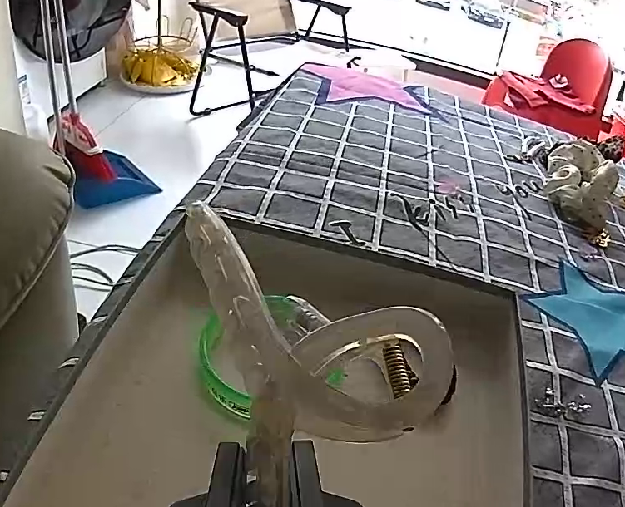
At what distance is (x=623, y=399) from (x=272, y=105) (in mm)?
441

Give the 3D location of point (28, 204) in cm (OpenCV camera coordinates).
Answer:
(-28.7, -5.9, 46.8)

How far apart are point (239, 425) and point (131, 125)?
1647mm

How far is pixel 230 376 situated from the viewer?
25.6 centimetres

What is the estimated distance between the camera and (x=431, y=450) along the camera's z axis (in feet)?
0.782

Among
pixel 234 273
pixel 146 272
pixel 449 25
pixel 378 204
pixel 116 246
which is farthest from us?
pixel 449 25

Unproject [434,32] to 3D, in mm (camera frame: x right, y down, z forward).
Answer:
(541, -979, 2076)

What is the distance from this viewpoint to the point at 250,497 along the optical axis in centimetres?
10.4

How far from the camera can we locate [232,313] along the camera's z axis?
0.124 meters

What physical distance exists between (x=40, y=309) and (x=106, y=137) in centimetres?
123.5

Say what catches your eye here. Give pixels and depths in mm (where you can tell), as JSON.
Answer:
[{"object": "clear plastic hair clip", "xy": [344, 371]}, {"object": "beige tray", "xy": [81, 498], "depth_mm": 189}, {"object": "green bangle", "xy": [216, 368]}]

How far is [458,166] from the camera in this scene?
1.628 ft

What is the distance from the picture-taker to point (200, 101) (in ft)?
5.916

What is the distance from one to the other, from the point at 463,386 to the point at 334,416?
0.596 ft

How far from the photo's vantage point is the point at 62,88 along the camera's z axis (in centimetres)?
114.9

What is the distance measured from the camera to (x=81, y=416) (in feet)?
0.679

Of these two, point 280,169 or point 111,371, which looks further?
point 280,169

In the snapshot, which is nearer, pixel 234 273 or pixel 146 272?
pixel 234 273
